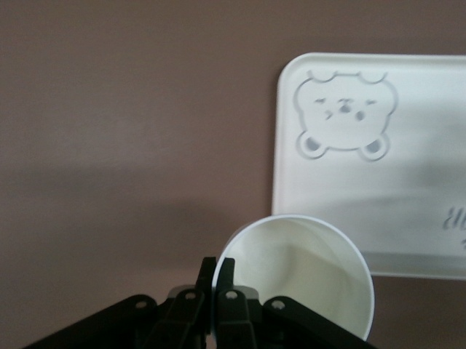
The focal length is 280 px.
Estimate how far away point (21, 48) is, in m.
0.30
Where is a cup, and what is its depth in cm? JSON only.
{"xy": [295, 256], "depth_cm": 19.7}
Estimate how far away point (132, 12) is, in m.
0.29
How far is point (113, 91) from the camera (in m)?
0.30
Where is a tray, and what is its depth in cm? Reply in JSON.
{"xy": [371, 139], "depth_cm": 28.9}
